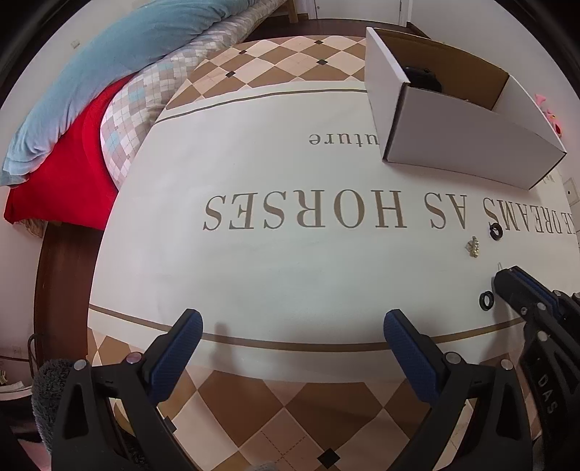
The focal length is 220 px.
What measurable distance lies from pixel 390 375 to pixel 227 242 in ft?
0.446

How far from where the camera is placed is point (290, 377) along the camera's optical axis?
11.5 cm

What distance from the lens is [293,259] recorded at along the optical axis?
0.449 feet

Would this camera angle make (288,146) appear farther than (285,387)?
Yes

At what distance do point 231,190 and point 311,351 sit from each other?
4.90 inches

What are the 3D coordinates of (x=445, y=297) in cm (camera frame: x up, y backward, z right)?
(-3.3, -11.5, 9.8)

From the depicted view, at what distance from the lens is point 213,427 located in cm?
10.8

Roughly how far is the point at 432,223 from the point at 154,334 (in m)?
0.215

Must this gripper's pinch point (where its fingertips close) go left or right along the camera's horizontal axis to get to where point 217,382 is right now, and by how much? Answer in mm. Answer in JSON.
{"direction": "left", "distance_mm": 48}

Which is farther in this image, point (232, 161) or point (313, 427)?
point (232, 161)

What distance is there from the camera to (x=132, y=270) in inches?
6.02

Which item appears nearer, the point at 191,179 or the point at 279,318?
the point at 279,318

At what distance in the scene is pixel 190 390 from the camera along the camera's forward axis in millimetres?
118

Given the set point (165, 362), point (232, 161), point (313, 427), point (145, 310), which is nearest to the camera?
point (165, 362)

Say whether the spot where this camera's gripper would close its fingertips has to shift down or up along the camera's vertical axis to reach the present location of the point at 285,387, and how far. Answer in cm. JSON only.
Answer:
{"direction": "down", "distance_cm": 5.0}

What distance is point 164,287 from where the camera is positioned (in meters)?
0.144

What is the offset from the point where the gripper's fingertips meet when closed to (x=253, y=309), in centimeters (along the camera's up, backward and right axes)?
(-0.4, 0.0, -2.3)

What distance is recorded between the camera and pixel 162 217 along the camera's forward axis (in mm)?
163

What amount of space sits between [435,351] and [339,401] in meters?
0.069

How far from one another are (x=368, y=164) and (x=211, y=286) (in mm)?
141

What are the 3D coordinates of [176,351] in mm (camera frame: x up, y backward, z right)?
(-45, -79, -49)

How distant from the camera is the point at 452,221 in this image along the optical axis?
5.04 inches

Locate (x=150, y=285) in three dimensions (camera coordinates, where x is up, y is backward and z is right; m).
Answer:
(-0.030, -0.146, -0.109)

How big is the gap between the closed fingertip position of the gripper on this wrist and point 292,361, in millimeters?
35

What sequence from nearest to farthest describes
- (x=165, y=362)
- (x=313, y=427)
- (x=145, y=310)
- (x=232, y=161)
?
(x=165, y=362) < (x=313, y=427) < (x=145, y=310) < (x=232, y=161)

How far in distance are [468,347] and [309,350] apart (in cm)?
10.9

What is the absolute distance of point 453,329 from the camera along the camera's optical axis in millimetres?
107
